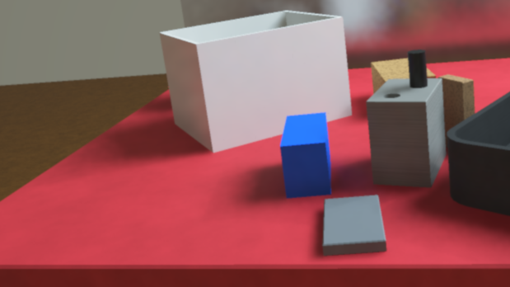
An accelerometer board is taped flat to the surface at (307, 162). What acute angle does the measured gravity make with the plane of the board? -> 0°
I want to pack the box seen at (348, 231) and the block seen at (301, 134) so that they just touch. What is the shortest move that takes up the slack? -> 0.027 m
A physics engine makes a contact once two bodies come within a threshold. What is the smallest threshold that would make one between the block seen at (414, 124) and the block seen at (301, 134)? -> 0.037 m
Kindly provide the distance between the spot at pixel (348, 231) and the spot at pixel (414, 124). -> 0.114 m
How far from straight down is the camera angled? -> 71°
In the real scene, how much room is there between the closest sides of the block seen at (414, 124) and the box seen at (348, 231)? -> 0.038 m
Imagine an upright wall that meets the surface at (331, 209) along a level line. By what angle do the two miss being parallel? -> 90°
